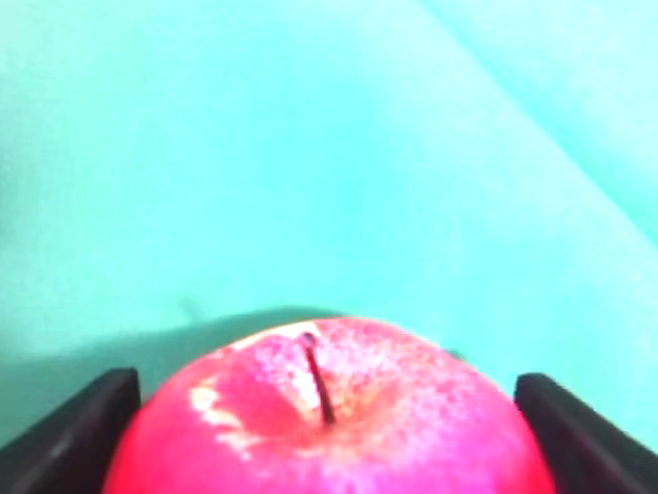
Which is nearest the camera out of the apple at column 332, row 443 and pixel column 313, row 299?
apple at column 332, row 443
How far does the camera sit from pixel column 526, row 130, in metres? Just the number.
0.121
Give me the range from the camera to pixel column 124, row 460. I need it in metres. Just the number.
0.090
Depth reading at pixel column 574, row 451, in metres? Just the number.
0.093
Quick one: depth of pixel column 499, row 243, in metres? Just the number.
0.127
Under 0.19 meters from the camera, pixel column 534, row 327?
yes
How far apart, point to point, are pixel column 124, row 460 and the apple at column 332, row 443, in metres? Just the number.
0.032
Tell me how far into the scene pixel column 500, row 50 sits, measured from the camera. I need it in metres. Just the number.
0.116
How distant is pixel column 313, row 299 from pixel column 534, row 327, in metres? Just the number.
0.050
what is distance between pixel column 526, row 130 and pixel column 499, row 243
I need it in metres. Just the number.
0.024
